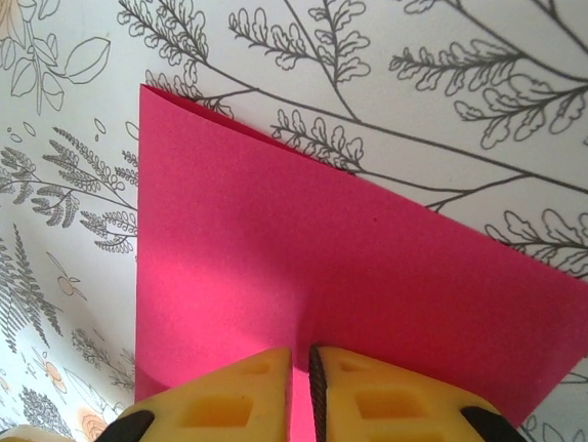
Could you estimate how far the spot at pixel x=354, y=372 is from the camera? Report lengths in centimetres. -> 7.6 centimetres
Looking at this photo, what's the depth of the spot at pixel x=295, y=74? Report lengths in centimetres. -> 6.9 centimetres
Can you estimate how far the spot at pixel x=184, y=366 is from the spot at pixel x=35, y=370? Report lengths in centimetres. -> 12.6 centimetres
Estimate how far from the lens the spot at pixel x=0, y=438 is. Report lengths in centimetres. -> 11.7 centimetres
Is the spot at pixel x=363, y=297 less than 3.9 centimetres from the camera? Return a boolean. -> false
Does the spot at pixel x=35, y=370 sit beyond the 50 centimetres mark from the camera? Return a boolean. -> false
